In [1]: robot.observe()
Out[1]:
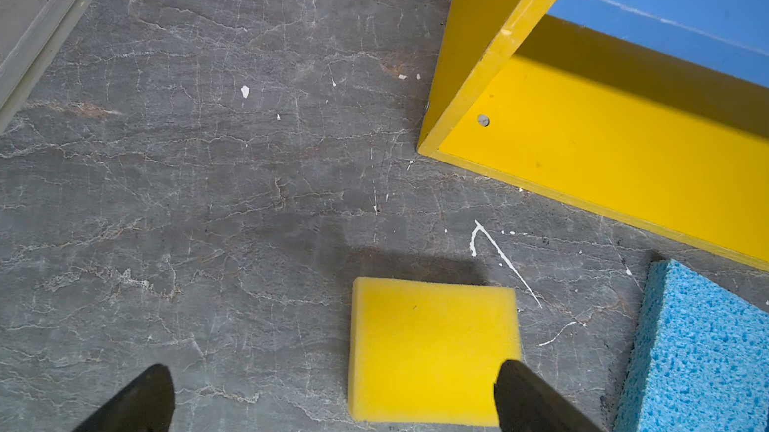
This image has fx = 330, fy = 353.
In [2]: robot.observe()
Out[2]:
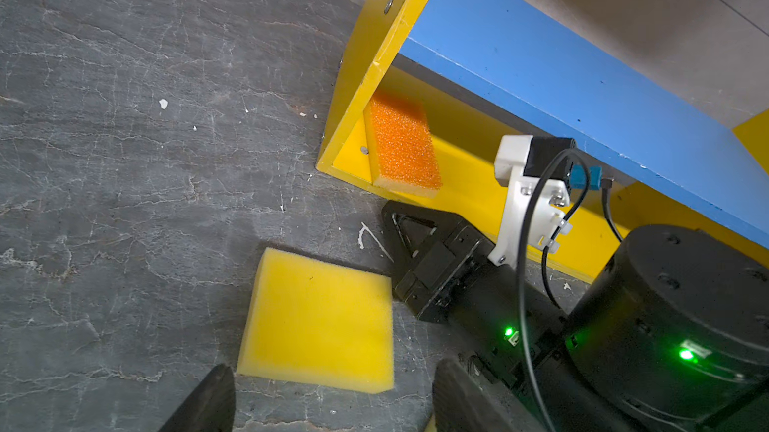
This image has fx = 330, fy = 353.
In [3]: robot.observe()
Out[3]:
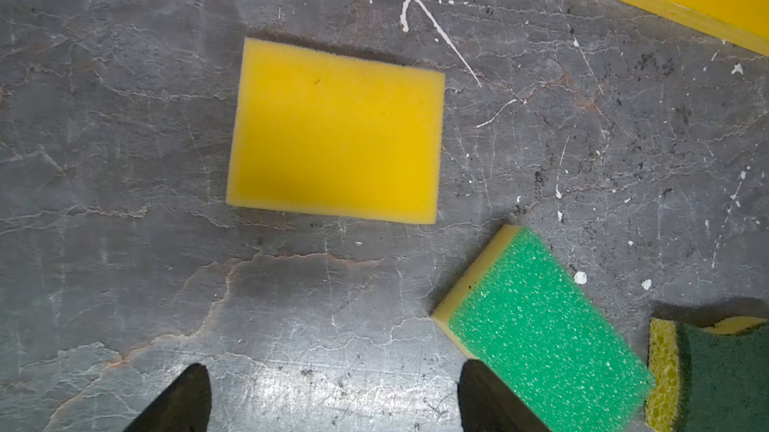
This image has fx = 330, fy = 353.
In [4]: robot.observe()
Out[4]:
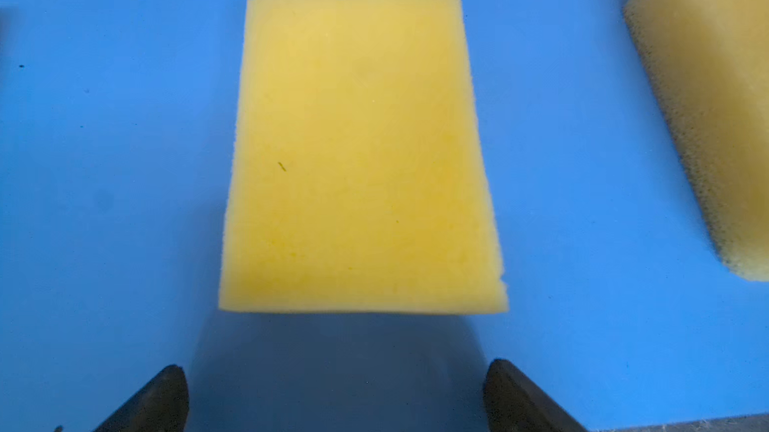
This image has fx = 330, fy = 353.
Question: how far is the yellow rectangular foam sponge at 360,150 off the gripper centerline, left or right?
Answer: I'd say 8 mm right.

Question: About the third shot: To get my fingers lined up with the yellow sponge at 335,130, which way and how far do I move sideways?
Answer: Should be 2 mm right.

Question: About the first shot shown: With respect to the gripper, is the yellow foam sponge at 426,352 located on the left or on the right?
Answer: right

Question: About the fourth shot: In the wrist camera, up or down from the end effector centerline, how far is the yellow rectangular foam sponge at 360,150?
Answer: Jog 57 mm up.

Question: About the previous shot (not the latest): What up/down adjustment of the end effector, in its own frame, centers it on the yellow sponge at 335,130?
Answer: Estimate: 45 mm up.

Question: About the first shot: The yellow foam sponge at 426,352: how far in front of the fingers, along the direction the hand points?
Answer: The yellow foam sponge at 426,352: 71 mm.

